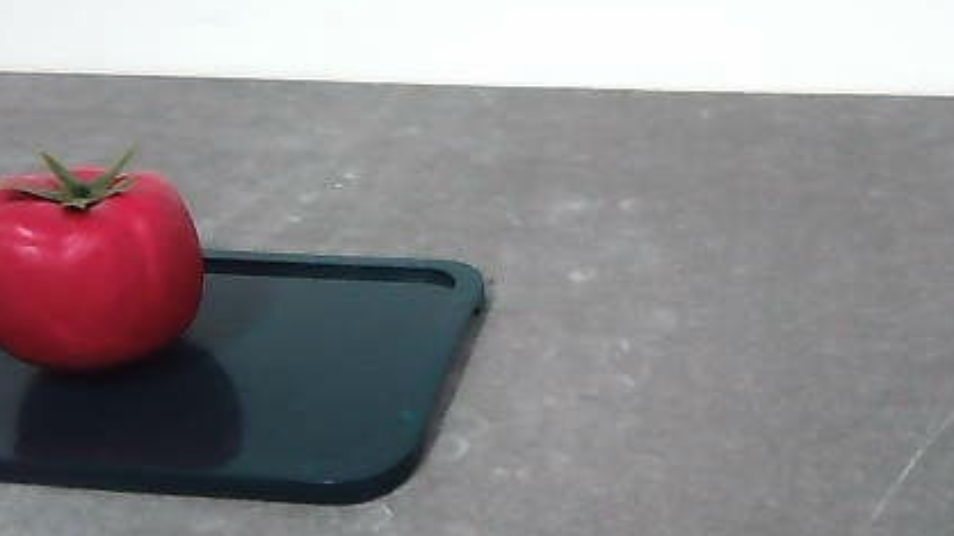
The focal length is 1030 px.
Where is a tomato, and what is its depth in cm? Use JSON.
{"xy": [78, 263], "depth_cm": 34.8}
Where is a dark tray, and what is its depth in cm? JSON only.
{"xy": [302, 388], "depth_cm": 37.7}
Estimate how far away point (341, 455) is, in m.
0.341
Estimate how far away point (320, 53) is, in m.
0.702
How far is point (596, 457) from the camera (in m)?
0.349
